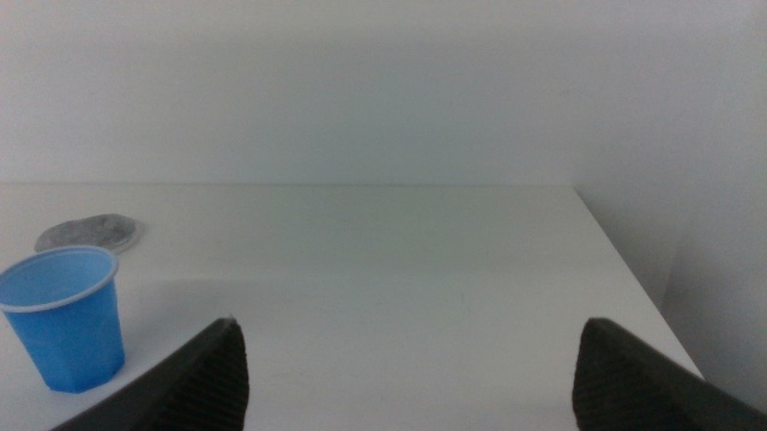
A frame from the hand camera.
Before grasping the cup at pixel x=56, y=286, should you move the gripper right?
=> No
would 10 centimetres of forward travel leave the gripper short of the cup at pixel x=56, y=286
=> Yes
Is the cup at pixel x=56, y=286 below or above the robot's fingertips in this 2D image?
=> Above
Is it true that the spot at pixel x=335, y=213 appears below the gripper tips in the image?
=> No
